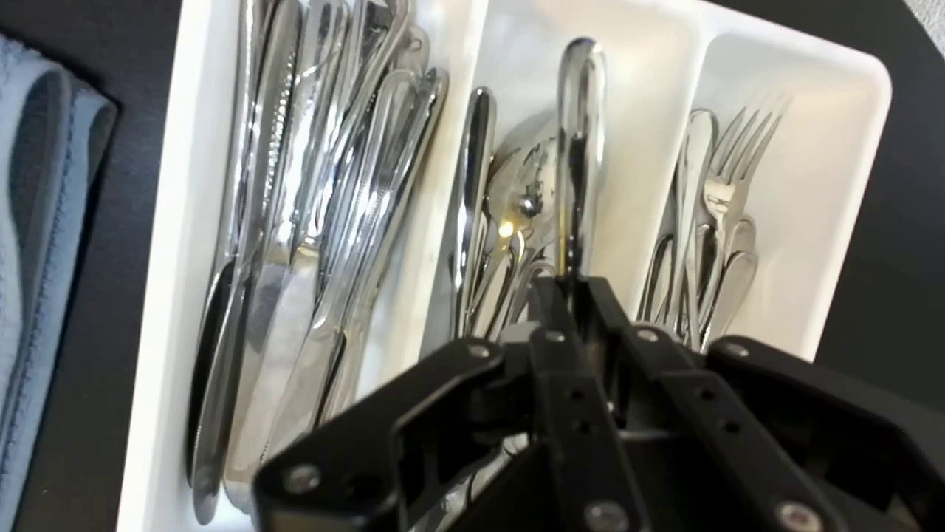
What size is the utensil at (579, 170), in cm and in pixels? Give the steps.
Actual size ≈ 6.9 cm
Endpoints: (578, 276), (582, 38)
Size in the image = √((582 − 578)² + (276 − 38)²) = 238 px
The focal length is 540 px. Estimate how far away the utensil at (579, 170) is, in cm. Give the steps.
Distance from the camera = focal length × actual size ÷ size in the image = 540 × 6.9 ÷ 238 = 15.7 cm
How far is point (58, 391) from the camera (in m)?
0.230
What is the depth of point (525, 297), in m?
0.263
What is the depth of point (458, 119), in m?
0.214
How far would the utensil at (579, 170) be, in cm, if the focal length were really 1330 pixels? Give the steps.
Distance from the camera = focal length × actual size ÷ size in the image = 1330 × 6.9 ÷ 238 = 38.6 cm
